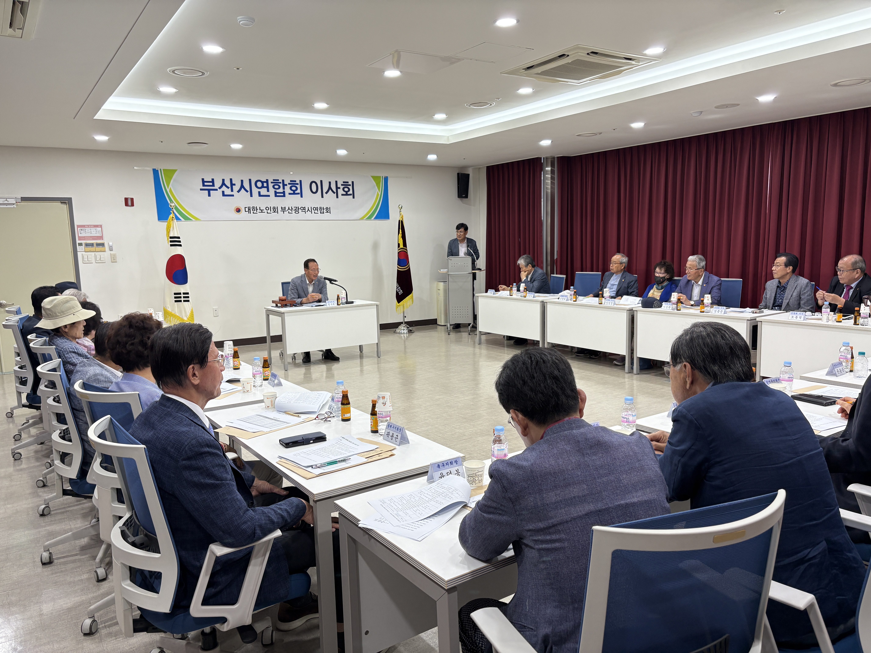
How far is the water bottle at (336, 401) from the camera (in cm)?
300.6
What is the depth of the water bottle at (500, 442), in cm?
222.9
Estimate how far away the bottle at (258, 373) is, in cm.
371.5
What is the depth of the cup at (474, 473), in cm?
213.5
